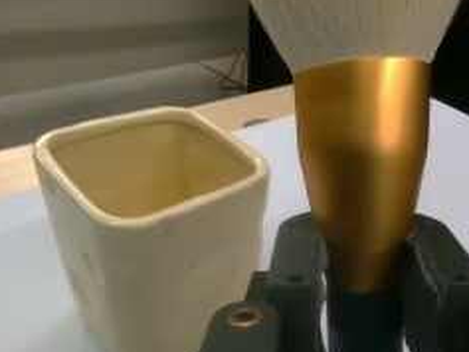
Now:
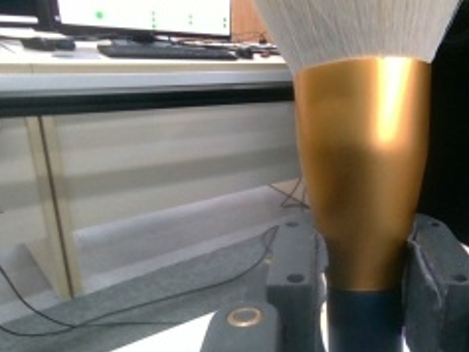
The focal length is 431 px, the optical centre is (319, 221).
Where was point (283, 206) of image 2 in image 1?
[222, 88]
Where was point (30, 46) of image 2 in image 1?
out of view
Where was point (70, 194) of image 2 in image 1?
out of view
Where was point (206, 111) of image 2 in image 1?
out of view
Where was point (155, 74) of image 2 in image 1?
out of view
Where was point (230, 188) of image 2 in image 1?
[161, 63]
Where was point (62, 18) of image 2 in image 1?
out of view
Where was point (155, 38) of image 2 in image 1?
out of view
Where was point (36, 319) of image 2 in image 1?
out of view
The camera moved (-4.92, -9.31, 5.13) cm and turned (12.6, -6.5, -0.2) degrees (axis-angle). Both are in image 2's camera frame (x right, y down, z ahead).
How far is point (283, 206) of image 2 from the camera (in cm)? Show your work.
Match in image 1: (222, 88)
Lens distortion: small
With the camera's turn undone = (222, 88) rotated by (-12.6, 6.5, 0.2) degrees = (276, 188)
Parallax in y = 188 - 206 = -18 px
Pixels from centre = 188 - 221 = -33 px
Depth = (focal length × move down - pixels from centre × move ahead) / parallax = (431 × (-9.31) - (-33) × 5.13) / (-18) = (-4012.61 - (-169.29)) / (-18) = -3843.32 / (-18) = 213.5 cm
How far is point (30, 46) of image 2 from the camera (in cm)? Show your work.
Match in image 1: out of view, so can't triangulate
Depth ≈ 122.4 cm
